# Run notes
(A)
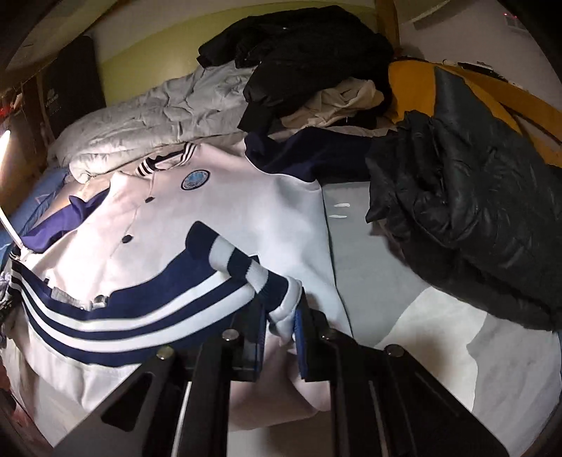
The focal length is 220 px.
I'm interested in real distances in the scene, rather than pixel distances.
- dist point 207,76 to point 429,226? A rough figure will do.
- Roughly 96 cm.
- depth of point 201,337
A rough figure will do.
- Roughly 14 cm.
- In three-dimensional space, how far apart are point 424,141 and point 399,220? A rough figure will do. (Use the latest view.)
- Roughly 8 cm.
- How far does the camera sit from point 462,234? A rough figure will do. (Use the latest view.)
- Roughly 9 cm.
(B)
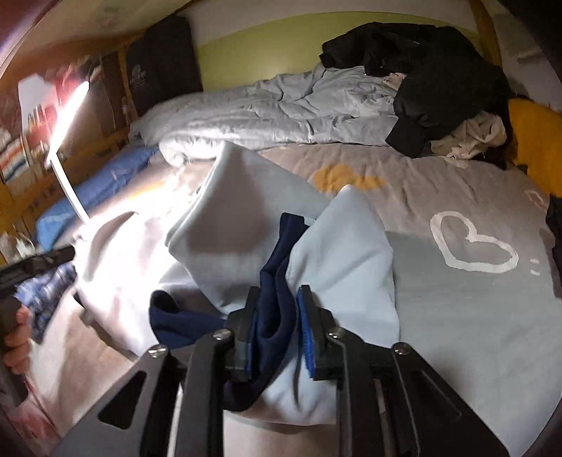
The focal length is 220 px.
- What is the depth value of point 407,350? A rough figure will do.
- Roughly 7 cm.
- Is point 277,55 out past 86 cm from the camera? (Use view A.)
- No.
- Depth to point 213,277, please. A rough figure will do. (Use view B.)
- Roughly 14 cm.
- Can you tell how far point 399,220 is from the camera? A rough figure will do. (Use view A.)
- Roughly 14 cm.
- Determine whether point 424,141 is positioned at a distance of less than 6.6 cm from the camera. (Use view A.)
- No.
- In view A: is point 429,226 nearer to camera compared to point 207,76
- Yes.
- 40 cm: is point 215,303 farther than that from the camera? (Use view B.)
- No.
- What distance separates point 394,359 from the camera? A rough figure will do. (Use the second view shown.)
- Roughly 6 cm.
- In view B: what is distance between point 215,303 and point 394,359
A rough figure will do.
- Roughly 12 cm.
